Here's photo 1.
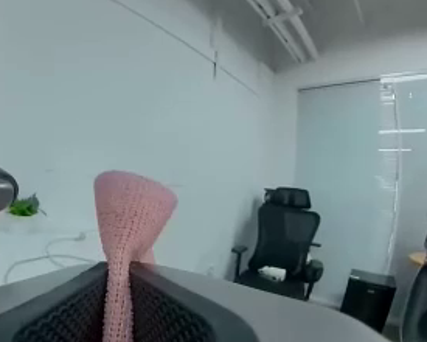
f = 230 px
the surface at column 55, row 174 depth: 94.9 cm
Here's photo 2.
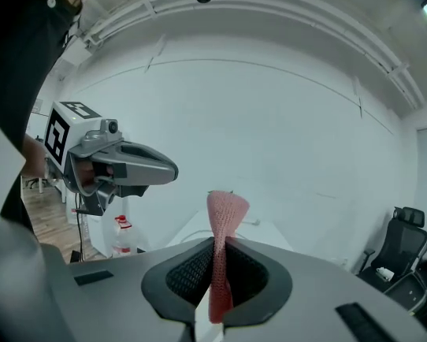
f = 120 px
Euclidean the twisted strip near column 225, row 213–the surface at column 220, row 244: 3.1 cm
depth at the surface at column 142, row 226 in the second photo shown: 105.1 cm
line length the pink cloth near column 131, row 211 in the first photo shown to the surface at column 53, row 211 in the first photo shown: 112.0 cm
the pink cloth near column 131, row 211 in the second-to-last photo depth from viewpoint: 11.3 cm
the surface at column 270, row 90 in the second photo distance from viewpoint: 87.4 cm
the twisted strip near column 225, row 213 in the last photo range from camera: 11.4 cm
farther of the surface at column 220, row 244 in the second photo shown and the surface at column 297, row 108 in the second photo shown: the surface at column 297, row 108 in the second photo shown
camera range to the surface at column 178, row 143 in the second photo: 99.5 cm
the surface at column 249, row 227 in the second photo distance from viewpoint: 72.0 cm
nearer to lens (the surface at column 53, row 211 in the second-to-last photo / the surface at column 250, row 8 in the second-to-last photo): the surface at column 53, row 211 in the second-to-last photo
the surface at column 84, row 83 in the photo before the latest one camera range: 103.6 cm
